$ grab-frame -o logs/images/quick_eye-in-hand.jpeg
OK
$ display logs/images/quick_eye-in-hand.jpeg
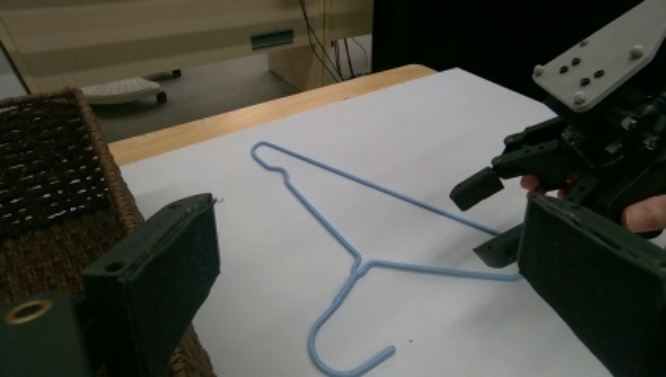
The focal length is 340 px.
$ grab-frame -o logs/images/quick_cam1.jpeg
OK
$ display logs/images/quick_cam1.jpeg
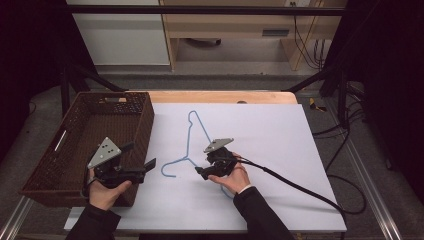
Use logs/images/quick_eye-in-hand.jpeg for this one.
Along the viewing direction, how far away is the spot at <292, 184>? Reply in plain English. The distance from the camera to the spot at <292, 184> is 0.379 m.
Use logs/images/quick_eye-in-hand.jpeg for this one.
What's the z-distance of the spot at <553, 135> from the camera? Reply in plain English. From where the picture was taken, the spot at <553, 135> is about 0.256 m away.
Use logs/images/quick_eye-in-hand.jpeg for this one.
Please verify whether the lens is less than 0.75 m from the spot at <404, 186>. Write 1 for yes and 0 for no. 1
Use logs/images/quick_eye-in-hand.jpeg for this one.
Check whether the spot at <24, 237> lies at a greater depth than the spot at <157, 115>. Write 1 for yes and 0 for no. 0
